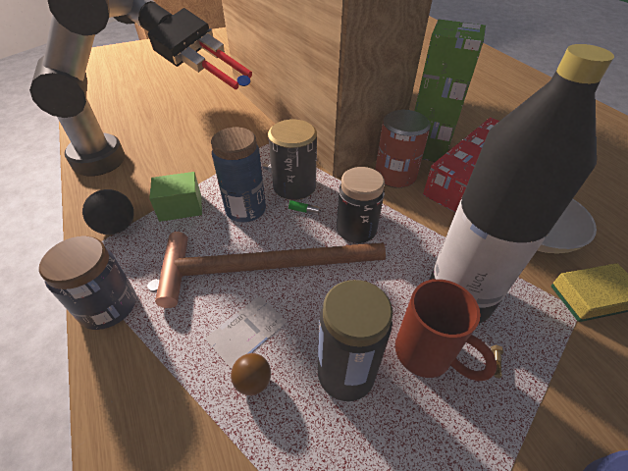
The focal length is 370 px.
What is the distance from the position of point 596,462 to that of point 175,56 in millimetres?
807

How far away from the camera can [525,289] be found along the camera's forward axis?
1.646 feet

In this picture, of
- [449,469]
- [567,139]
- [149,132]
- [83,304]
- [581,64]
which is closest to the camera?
[581,64]

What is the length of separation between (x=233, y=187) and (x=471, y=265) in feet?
1.065

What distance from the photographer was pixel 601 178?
2.184 feet

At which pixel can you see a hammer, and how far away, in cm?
(249, 262), 50.1 cm

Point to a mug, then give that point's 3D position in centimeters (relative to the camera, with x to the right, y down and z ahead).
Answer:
(444, 317), at (15.1, 9.5, 43.1)

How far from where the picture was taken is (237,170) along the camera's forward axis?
502 millimetres

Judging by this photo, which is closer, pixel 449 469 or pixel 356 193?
pixel 449 469

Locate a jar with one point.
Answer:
(352, 339)

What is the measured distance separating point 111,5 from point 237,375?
0.573 m

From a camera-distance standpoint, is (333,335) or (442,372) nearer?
(333,335)

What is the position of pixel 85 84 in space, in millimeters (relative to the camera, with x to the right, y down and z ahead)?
(-362, -239, 591)

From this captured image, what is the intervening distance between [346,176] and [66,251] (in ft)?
1.129

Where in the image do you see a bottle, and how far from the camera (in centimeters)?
[524,181], 30.5 centimeters

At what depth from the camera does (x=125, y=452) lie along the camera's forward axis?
368mm

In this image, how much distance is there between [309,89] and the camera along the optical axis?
610mm

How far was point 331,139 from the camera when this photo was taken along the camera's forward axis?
2.025ft

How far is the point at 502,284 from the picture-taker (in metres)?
0.402

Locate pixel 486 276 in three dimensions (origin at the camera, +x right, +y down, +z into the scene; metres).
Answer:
(0.182, 0.043, 0.394)

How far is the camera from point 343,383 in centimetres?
36.1
